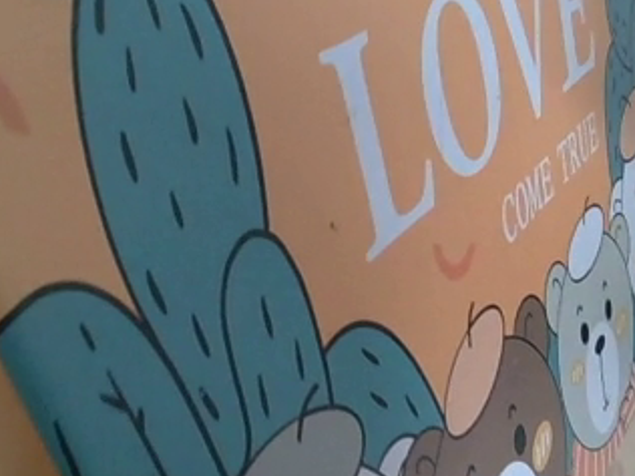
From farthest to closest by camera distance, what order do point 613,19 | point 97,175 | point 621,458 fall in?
point 621,458, point 613,19, point 97,175

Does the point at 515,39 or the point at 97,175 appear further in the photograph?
the point at 515,39

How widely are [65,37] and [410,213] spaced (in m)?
0.051

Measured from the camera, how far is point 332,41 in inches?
3.51

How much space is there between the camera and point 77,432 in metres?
0.061

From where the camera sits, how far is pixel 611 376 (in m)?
0.163

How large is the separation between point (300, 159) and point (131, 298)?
0.087 feet

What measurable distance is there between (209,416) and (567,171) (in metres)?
0.094

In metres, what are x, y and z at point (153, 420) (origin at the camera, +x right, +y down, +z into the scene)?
(-0.014, 0.016, 0.067)

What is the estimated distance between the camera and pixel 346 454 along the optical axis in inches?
3.51

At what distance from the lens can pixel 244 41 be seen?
78mm

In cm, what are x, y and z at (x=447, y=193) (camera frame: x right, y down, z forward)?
(1.7, -0.6, 10.8)

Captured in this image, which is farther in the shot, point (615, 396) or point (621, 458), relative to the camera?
point (621, 458)

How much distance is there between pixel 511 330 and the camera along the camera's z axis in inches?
4.89

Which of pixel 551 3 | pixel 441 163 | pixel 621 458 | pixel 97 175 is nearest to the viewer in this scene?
pixel 97 175

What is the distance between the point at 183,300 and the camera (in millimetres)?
71

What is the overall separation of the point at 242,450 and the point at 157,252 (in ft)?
0.071

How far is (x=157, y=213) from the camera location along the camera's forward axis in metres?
0.069

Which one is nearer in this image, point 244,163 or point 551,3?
point 244,163

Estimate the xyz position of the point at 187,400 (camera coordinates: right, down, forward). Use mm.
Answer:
(-12, 15, 70)

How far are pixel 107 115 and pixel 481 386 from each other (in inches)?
2.87

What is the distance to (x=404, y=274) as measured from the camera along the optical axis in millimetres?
100
